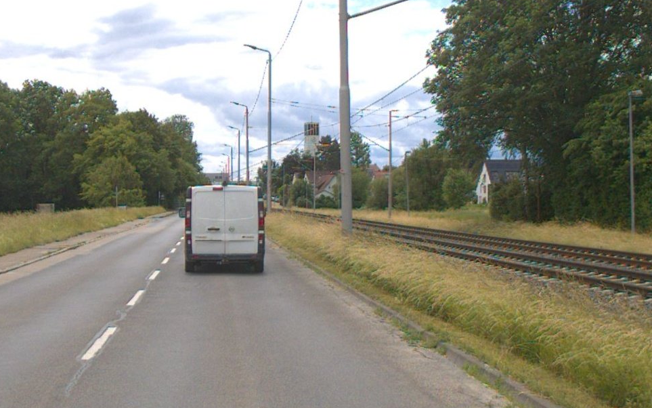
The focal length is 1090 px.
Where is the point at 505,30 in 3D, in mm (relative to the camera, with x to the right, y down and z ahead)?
(9944, -9183, 61961)

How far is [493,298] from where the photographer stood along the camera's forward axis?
36.0 feet

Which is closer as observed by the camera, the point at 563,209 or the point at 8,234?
the point at 8,234

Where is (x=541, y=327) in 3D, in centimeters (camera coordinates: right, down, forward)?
(196, 108, 1017)

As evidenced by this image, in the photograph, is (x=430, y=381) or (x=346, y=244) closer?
(x=430, y=381)

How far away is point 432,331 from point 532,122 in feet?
171

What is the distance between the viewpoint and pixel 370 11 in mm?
23939

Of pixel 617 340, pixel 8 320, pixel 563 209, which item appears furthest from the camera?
pixel 563 209

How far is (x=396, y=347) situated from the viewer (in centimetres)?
1201

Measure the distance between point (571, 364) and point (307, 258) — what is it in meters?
19.5

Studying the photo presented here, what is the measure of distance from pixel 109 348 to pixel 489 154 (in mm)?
66852

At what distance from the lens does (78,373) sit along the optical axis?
9787 millimetres

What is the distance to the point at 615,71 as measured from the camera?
196 feet

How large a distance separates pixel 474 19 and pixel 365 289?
46627 mm

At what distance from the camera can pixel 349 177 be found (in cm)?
2380

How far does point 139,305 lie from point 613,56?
173ft

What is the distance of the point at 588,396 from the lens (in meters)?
8.48

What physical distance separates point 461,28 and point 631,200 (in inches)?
615

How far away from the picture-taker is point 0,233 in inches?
1408

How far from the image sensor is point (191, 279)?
22206 mm

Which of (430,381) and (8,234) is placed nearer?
(430,381)

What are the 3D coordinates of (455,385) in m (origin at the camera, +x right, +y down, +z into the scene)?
(1.12, 1.50, 9.58)

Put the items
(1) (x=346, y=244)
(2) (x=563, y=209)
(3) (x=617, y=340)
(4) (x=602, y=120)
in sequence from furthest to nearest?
(2) (x=563, y=209), (4) (x=602, y=120), (1) (x=346, y=244), (3) (x=617, y=340)
